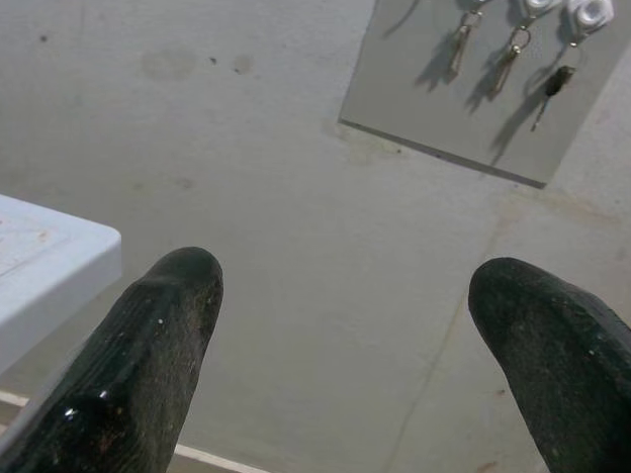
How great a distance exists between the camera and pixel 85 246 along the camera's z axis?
1.186 feet

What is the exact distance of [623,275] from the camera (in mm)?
584

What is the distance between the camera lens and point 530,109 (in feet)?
1.644

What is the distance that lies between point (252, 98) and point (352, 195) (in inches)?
7.40

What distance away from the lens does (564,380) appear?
69 millimetres

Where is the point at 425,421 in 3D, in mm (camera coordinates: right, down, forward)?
(197, 334, 737)

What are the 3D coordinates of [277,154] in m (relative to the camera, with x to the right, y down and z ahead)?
(-0.052, -0.114, 0.571)

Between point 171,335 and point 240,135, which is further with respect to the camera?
point 240,135

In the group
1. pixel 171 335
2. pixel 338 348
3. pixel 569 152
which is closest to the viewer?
pixel 171 335

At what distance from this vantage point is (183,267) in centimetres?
8.8

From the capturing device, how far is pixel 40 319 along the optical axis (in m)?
0.300

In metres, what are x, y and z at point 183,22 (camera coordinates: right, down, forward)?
(-0.166, -0.269, 0.517)

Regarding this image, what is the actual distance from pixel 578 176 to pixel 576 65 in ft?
0.458

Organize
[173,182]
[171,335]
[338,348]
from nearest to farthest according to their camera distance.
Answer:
[171,335], [173,182], [338,348]

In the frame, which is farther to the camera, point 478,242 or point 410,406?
point 410,406

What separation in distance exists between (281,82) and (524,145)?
32.1cm

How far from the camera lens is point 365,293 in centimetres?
64.1

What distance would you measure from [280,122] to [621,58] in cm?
41.0

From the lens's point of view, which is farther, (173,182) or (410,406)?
(410,406)

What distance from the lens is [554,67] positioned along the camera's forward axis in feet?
1.571

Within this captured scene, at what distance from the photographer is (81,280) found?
13.25 inches

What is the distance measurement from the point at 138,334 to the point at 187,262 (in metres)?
0.029

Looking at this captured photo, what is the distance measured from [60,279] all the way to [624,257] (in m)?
0.680
